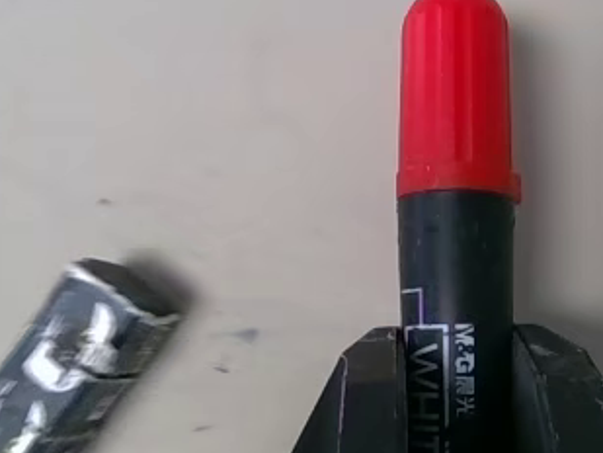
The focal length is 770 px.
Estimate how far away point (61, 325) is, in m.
0.13
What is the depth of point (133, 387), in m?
0.14
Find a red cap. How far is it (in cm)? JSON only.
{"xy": [457, 84], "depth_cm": 11.6}
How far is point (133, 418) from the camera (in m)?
0.14
